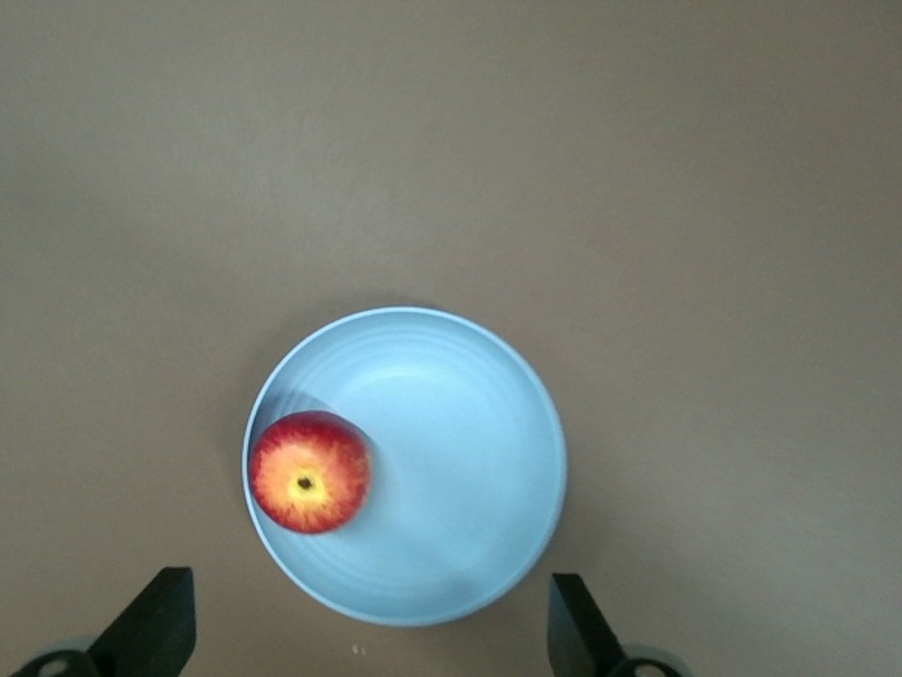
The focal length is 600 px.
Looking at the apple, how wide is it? 70 millimetres.
